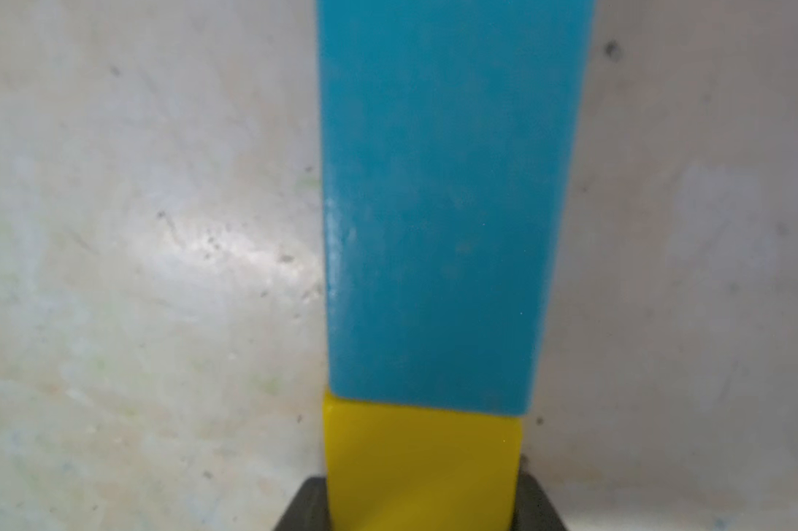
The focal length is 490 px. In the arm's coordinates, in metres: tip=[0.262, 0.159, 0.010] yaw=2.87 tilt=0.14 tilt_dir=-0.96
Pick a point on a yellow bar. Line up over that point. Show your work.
Yellow bar: pixel (422, 522)
Spot straight below the gripper: (425, 487)
Gap right in the picture ~ 0.001 m
Gap up in the picture ~ 0.008 m (measured parallel to the ground, though from here the point appears below the landing spot)
Picture right, in the arm's axes = (cos(yaw), sin(yaw)) = (cos(2.87), sin(2.87)) = (-0.963, 0.268)
Picture up, in the arm's axes = (-sin(yaw), cos(yaw)) = (-0.268, -0.963)
Move = gap right * picture right + gap up * picture up = 0.001 * (-0.963, 0.268) + 0.008 * (-0.268, -0.963) = (-0.003, -0.007) m
New position = tip + move = (0.262, 0.159) + (-0.003, -0.007) = (0.259, 0.152) m
Length of the move = sqrt((-0.003)**2 + (-0.007)**2) = 0.008 m
Lined up before moving (within 0.02 m)? 0.008 < 0.02, so yes
